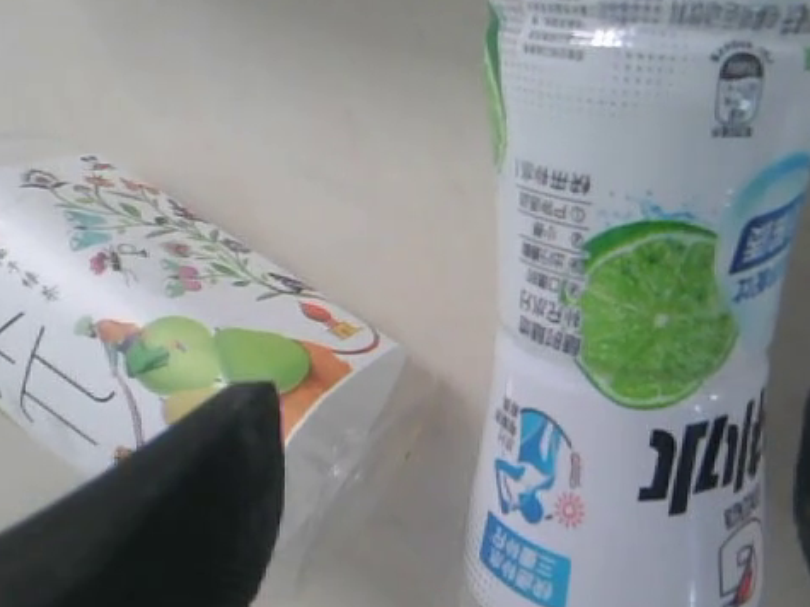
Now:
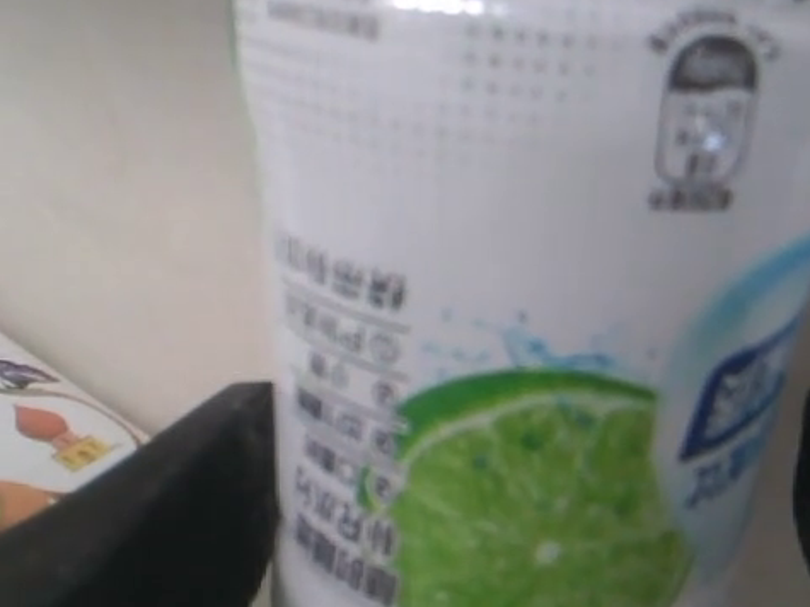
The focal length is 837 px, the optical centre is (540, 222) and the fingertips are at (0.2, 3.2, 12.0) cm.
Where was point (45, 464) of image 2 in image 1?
[325, 334]
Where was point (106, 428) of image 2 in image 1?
[351, 318]
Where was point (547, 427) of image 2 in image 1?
[661, 251]
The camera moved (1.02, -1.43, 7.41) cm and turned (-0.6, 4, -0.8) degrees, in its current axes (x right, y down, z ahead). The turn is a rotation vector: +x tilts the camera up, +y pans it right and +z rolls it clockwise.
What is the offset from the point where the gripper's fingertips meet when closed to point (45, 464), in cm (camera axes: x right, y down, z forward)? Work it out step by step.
Match in image 1: (325, 334)
Lens distortion: small
Corrected for the turn = (325, 334) rotated by (0.6, -4, 0.8) degrees = (260, 324)
Shift in x = 260 - 45 = 215 px
Pixels from centre = 260 - 540 = -280 px
Depth = (focal length · move right - pixels from centre · move ahead) / shift = (837 · 1.02 - (-280) · 7.41) / 215 = (853.74 - (-2074.8)) / 215 = 2928.54 / 215 = 13.6 cm
Right of the camera = (x - centre x) · depth / focal length = (45 - 540) · 13.6 / 837 = -8.0 cm
Down from the camera = (y - centre y) · depth / focal length = (464 - 222) · 13.6 / 837 = 3.9 cm
From the fingertips = (right, down, depth) - fingertips = (-8.0, 3.9, 13.6) - (0.2, 3.2, 12.0) = (-8.2, 0.7, 1.6) cm
Between the fingers? no
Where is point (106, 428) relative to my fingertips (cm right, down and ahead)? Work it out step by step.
Match in image 1: (351, 318)
Lens distortion: small
Corrected for the turn = (351, 318) rotated by (0.6, -4, 0.8) degrees = (287, 308)
Shift in x = 287 - 106 = 181 px
Pixels from centre = 287 - 540 = -253 px
Depth = (focal length · move right - pixels from centre · move ahead) / shift = (837 · 1.02 - (-253) · 7.41) / 181 = (853.74 - (-1874.73)) / 181 = 2728.47 / 181 = 15.1 cm
Right of the camera = (x - centre x) · depth / focal length = (106 - 540) · 15.1 / 837 = -7.8 cm
Down from the camera = (y - centre y) · depth / focal length = (428 - 222) · 15.1 / 837 = 3.7 cm
From the fingertips = (right, down, depth) - fingertips = (-7.8, 3.7, 15.1) - (0.2, 3.2, 12.0) = (-8.0, 0.5, 3.1) cm
Between the fingers? no
